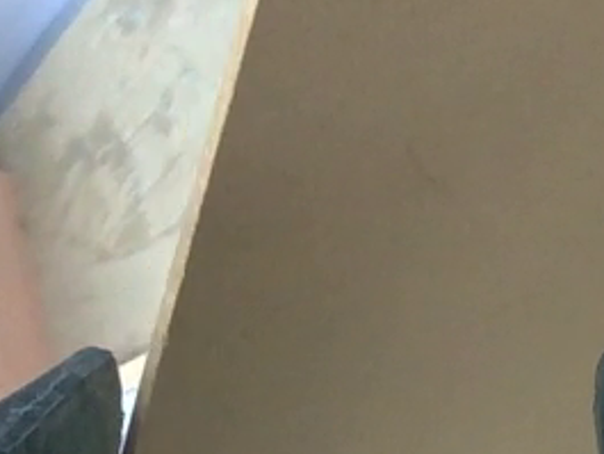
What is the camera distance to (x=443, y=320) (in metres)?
0.194

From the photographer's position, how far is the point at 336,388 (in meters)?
0.176

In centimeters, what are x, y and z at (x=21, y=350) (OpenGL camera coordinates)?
(-20.0, -8.9, -72.1)

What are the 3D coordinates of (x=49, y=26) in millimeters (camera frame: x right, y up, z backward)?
(-180, 143, -730)

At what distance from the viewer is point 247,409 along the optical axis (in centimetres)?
16.0

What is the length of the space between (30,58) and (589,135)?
0.607 meters

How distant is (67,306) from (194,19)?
23.5cm

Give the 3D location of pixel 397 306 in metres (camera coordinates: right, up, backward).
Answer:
(0.018, -0.015, -0.181)

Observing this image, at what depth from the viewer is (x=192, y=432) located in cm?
15.3

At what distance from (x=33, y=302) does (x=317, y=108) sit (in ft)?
2.074

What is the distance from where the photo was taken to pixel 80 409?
12.8 cm

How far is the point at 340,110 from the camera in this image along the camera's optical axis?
5.99 inches

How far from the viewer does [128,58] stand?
658mm

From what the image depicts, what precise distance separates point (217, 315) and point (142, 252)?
509 millimetres

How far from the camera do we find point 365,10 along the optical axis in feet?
0.489

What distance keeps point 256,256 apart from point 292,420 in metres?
0.035

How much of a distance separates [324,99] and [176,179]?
482mm

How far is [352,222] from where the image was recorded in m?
0.164
